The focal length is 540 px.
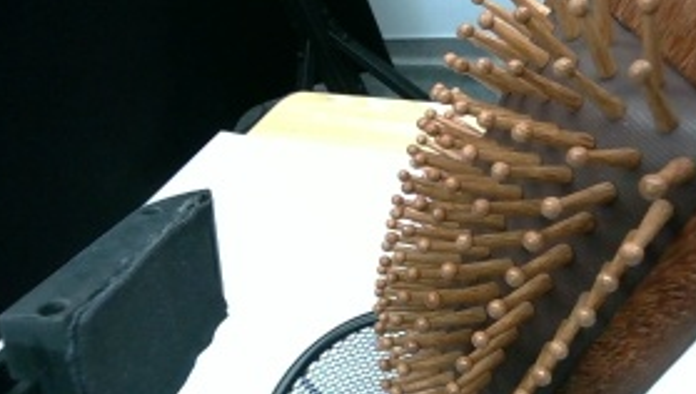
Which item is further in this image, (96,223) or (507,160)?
(96,223)

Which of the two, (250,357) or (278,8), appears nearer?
(250,357)

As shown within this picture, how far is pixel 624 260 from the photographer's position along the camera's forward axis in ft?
0.208

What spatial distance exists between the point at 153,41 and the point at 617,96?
1400mm

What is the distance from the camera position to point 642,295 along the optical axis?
6.8cm

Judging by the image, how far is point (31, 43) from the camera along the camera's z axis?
1.147m

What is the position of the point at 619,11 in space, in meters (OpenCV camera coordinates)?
(0.041, -0.028, 0.076)

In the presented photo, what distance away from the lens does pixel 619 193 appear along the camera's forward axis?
68 mm

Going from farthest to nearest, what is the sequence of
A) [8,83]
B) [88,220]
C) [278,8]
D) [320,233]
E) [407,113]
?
[278,8]
[88,220]
[8,83]
[407,113]
[320,233]

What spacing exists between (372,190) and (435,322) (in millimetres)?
322

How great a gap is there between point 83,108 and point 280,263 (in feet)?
3.338

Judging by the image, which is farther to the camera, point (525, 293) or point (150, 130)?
point (150, 130)

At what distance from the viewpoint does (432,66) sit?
1648mm

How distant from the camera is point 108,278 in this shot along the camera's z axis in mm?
72

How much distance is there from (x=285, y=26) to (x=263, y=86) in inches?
7.21

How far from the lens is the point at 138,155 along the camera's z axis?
1.356m

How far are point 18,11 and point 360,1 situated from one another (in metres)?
0.744

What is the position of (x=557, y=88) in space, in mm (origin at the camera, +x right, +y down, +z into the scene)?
(30, -16, 75)

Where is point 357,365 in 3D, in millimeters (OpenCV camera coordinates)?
(4, 62, 203)

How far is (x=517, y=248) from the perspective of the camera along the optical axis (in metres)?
0.081

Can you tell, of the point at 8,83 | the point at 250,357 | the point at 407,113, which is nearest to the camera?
the point at 250,357

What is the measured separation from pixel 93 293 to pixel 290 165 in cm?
42.1

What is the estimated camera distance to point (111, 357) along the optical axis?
0.070 m
